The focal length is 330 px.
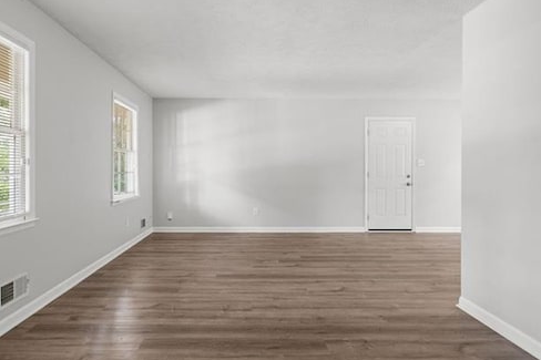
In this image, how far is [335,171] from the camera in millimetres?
6427

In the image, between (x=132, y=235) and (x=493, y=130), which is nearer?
(x=493, y=130)

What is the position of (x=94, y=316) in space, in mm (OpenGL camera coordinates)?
(-1400, -1085, -2564)

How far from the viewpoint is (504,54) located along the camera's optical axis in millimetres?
2447

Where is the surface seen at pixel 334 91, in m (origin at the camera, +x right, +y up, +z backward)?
(1.07, 1.51, -5.75)

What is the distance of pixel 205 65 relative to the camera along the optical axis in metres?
4.18

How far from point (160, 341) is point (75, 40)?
296cm

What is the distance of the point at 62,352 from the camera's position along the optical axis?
203 centimetres

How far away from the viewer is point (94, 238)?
3.70 meters

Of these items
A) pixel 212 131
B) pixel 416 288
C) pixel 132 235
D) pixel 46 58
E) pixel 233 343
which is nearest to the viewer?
pixel 233 343

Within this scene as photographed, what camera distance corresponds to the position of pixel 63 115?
118 inches

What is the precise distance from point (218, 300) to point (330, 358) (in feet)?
3.94

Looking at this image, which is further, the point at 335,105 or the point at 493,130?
the point at 335,105

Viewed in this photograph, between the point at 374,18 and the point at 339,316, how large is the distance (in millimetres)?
2532

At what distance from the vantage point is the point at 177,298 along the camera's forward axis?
2983mm

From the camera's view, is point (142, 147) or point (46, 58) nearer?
point (46, 58)

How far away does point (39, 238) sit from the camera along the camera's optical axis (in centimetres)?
264

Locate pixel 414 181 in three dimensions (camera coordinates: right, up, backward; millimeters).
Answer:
(2690, -20, -6496)

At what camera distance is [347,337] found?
7.76 feet

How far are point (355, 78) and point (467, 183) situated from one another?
2.60m

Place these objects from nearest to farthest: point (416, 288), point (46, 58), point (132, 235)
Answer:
1. point (46, 58)
2. point (416, 288)
3. point (132, 235)

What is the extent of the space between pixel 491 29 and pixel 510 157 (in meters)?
0.99

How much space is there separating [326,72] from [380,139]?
2370 mm
